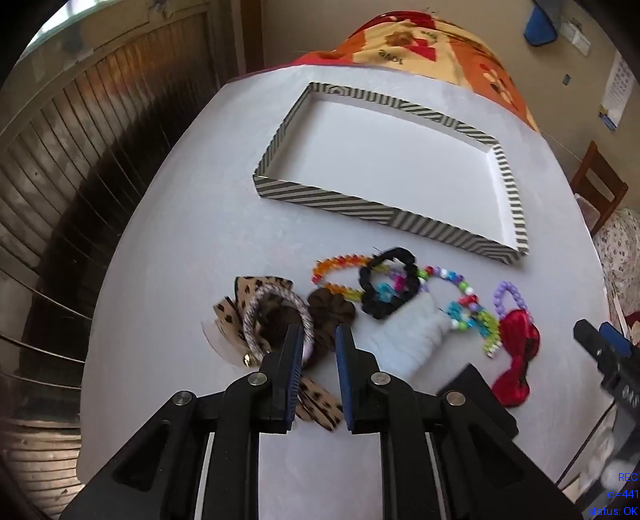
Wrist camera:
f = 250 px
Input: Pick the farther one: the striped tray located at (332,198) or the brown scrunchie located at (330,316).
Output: striped tray
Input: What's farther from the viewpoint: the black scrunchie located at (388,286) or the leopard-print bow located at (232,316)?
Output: black scrunchie
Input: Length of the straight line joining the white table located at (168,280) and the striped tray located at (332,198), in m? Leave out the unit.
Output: 0.183
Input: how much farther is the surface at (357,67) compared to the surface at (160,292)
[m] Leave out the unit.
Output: 0.134
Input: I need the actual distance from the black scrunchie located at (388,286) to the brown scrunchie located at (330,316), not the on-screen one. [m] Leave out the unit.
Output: 0.062
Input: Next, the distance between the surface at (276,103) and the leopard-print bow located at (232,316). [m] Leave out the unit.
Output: 0.352
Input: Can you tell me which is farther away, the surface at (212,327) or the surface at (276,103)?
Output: surface at (276,103)
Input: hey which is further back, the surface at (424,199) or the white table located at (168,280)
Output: surface at (424,199)
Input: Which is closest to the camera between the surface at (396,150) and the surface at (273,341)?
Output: surface at (273,341)
